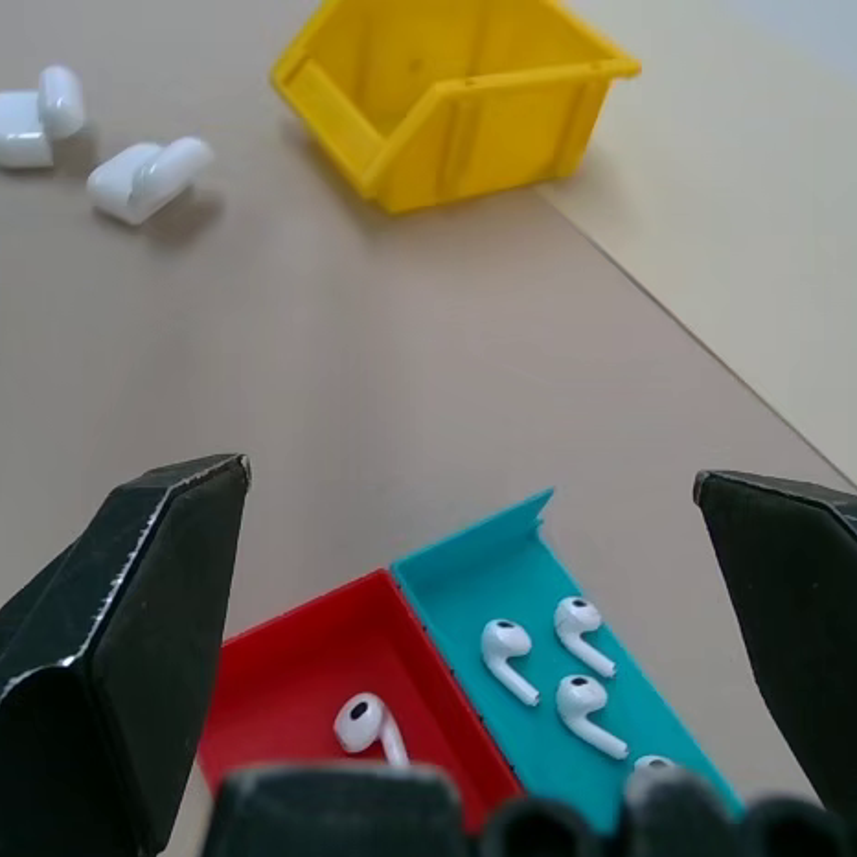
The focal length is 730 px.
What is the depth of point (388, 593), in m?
0.236
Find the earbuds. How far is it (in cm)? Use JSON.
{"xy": [582, 697], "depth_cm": 23.5}
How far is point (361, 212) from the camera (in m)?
0.399
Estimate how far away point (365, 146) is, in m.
0.371
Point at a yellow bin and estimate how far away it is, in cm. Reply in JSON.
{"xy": [455, 89], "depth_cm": 34.8}
